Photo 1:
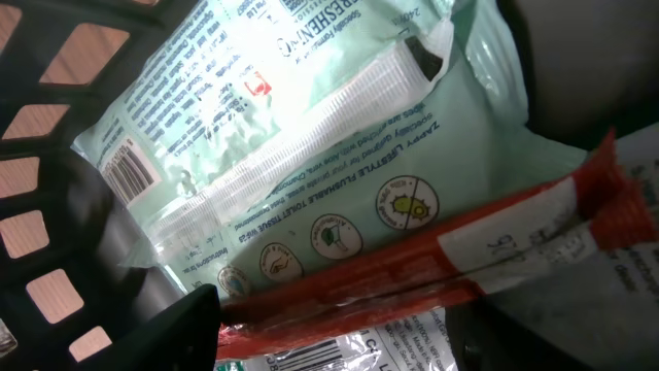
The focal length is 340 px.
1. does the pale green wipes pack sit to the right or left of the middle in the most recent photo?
right
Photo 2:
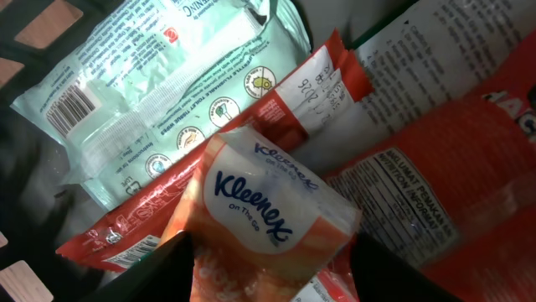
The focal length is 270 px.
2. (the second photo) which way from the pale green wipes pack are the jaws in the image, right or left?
right
